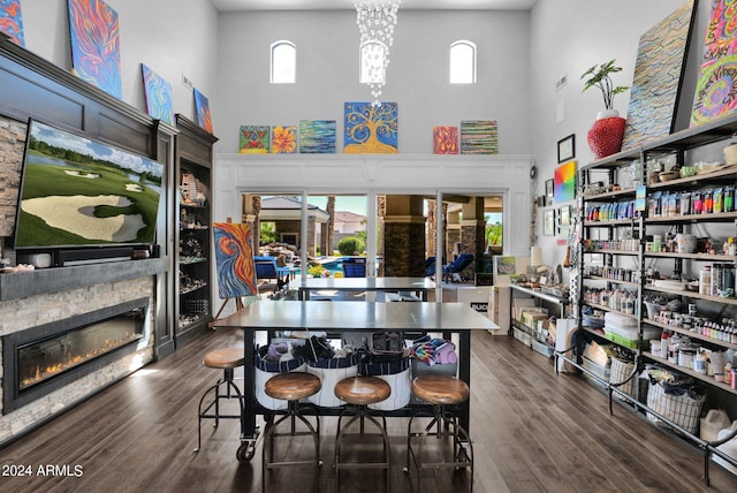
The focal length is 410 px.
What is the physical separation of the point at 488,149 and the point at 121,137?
5.41 m

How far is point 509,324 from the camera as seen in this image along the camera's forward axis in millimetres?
6387

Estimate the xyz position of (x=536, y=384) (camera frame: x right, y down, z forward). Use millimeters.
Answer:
(1714, 1408, 4207)

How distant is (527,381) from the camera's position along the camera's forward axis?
4277 mm

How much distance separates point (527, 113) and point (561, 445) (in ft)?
18.7

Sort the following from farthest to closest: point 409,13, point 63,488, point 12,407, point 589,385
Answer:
point 409,13 > point 589,385 > point 12,407 > point 63,488

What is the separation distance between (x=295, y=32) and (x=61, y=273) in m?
5.60

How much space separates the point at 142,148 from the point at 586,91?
5389 millimetres

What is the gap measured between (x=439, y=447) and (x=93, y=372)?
322 cm

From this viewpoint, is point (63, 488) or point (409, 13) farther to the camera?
point (409, 13)

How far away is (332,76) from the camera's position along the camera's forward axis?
707 centimetres

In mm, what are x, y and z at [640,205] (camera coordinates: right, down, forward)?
(2296, -345, 3467)

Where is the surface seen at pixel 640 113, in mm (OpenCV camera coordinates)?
(2614, -1277, 3947)

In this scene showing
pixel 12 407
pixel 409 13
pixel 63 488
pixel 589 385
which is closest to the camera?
pixel 63 488

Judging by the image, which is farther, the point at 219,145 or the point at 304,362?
the point at 219,145

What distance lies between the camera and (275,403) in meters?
2.68

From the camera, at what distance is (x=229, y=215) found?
711 cm

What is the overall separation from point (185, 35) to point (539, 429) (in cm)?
660

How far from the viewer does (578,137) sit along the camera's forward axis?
213 inches

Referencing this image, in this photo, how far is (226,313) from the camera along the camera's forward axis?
23.9 feet

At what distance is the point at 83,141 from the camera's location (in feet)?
11.3

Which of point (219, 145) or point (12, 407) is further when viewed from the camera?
point (219, 145)

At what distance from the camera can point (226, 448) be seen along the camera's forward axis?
2885 millimetres
